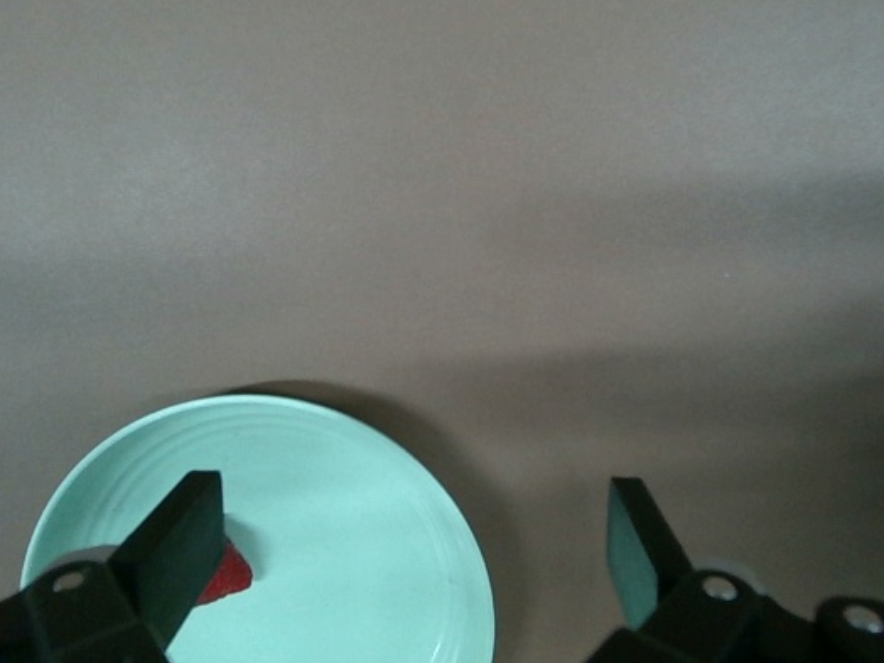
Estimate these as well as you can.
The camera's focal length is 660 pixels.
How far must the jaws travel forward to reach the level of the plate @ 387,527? Roughly 115 mm ahead of the tips.
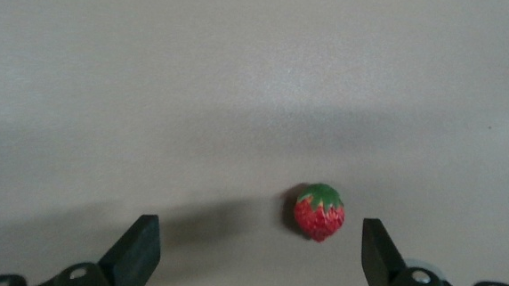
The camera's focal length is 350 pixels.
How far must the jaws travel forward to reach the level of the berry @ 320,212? Roughly 42 mm ahead of the tips.
